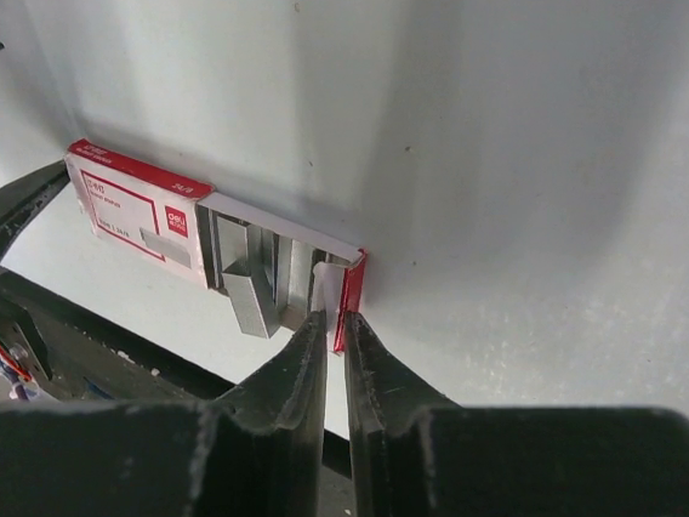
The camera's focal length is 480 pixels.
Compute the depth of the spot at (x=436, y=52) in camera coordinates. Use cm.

9.8 cm

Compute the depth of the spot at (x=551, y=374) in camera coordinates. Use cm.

12.4 cm

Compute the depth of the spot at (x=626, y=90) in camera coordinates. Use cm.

8.4 cm

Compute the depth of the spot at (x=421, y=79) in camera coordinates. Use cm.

10.3 cm

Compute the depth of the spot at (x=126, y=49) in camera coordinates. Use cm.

14.6 cm

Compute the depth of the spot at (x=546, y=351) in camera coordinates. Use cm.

12.1 cm

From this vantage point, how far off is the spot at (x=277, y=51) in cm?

11.9 cm

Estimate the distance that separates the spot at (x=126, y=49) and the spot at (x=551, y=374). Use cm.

15.6 cm

